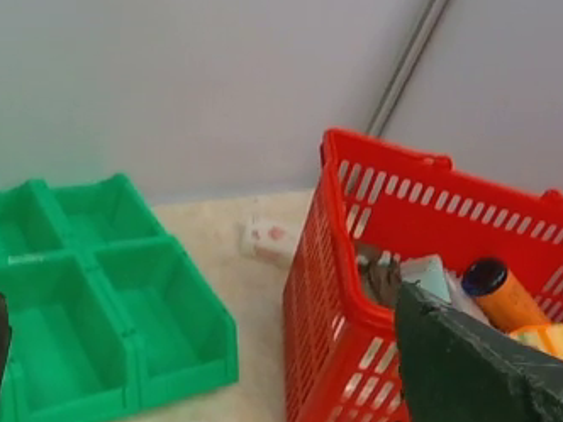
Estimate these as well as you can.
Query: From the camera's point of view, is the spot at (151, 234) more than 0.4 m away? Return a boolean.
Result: true
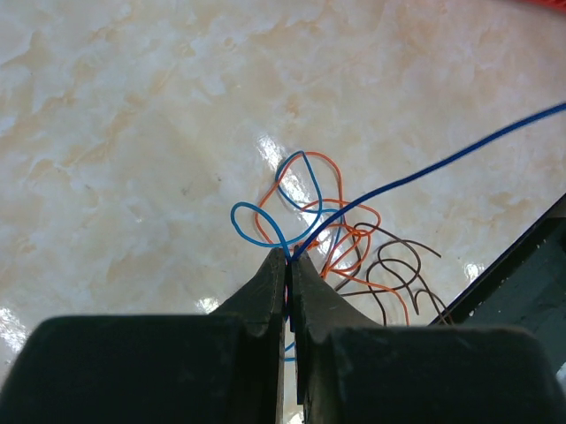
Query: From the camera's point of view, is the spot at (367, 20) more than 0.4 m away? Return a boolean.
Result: false
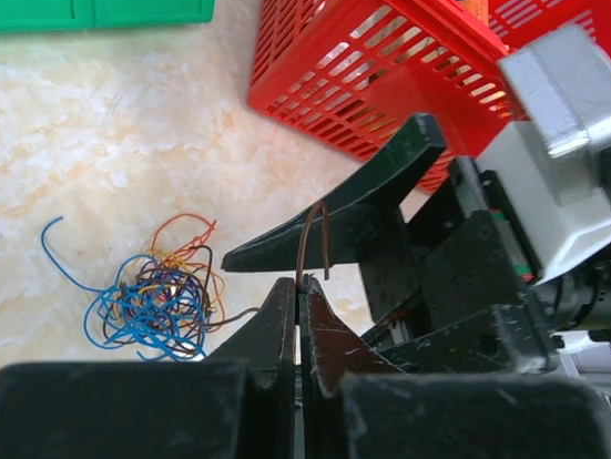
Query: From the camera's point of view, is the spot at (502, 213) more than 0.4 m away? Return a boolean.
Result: false
